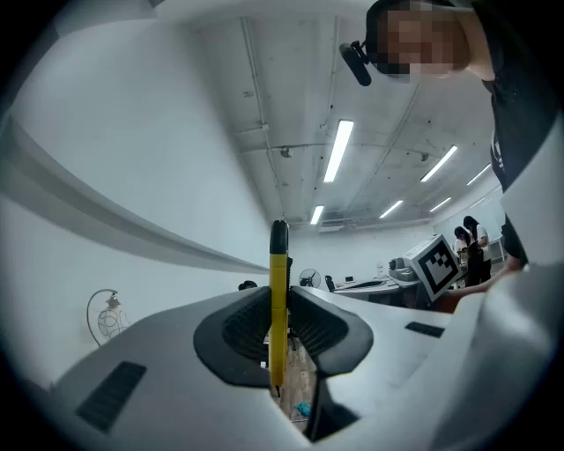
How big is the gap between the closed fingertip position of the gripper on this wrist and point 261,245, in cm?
292.8

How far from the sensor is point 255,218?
8.637 feet

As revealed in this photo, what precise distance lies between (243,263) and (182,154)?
178.0 centimetres

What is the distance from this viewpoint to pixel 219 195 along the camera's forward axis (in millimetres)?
1225

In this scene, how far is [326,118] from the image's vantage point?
1685 mm

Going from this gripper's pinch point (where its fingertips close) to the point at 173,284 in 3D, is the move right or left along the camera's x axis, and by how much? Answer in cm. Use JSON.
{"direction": "left", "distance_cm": 74.4}

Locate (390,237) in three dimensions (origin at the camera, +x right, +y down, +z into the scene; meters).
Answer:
(4.844, 0.624, 4.914)

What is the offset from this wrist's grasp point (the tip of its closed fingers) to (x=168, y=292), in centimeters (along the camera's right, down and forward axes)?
(-74.0, 40.0, 54.2)

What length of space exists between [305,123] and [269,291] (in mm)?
2347

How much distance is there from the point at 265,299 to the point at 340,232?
571.0 centimetres

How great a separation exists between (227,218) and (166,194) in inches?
32.19

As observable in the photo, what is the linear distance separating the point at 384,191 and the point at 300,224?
3.183m

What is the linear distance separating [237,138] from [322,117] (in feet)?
4.408

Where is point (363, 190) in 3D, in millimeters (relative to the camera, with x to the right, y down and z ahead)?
(2526, -1010, 3665)

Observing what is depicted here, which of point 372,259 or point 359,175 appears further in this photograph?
point 372,259

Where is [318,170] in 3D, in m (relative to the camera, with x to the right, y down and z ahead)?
(0.851, -1.220, 2.878)

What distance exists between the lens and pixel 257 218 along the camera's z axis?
9.480ft

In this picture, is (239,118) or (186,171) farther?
(239,118)

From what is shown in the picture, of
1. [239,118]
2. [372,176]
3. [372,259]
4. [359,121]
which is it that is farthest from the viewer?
[372,259]

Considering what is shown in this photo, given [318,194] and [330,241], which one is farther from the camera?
[330,241]

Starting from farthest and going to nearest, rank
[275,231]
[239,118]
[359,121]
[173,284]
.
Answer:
[359,121] > [239,118] > [173,284] > [275,231]

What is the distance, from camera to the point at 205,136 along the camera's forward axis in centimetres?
95.7

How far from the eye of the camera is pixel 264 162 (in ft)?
7.735

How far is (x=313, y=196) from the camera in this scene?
12.530ft

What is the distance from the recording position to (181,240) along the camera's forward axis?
30.69 inches

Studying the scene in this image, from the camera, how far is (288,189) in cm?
340.5

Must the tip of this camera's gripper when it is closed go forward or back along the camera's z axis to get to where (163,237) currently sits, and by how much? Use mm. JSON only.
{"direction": "forward", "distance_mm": 588}
